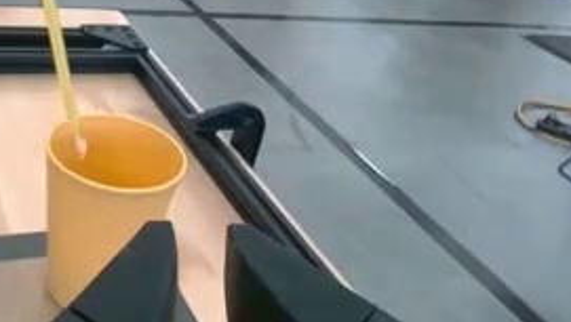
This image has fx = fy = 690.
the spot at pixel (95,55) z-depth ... 68.1 cm.
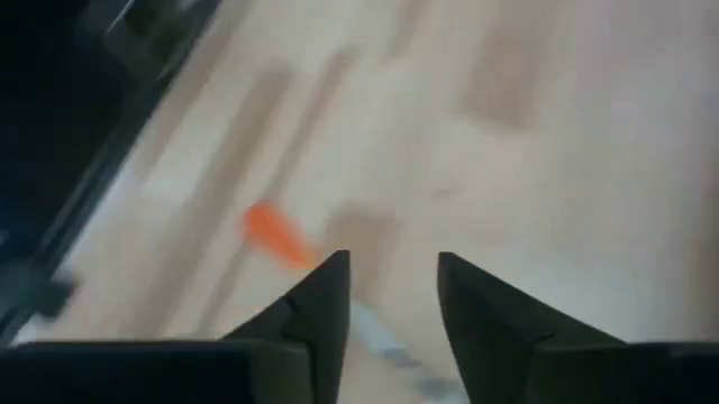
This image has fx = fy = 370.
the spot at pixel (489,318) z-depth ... 7.2 cm.
